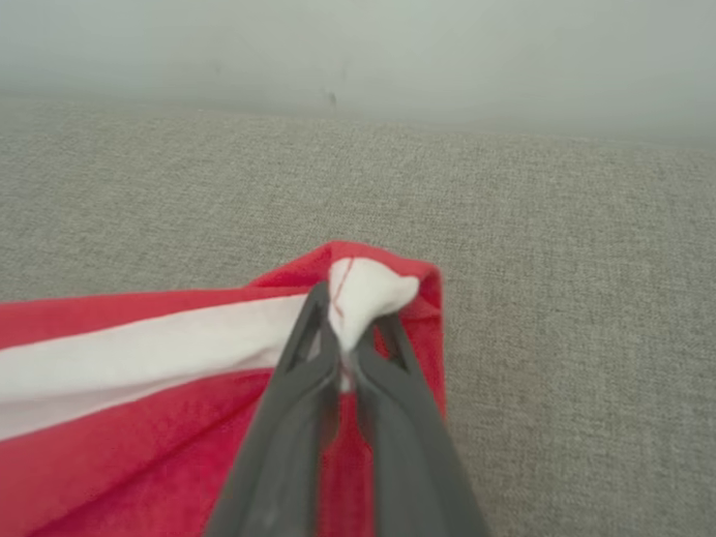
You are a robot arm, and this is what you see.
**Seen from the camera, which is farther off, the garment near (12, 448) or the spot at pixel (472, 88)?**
spot at pixel (472, 88)

